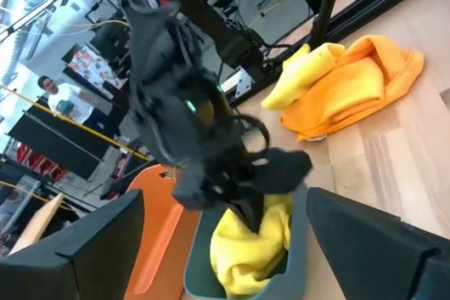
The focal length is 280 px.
> If you cut the photo in half but wanted to keep the orange towel at <371, 76>, which half would you keep, left or right?
right
> If you stood opposite the camera facing the lens, which side is the orange towel at <371, 76> on, left or right?
left
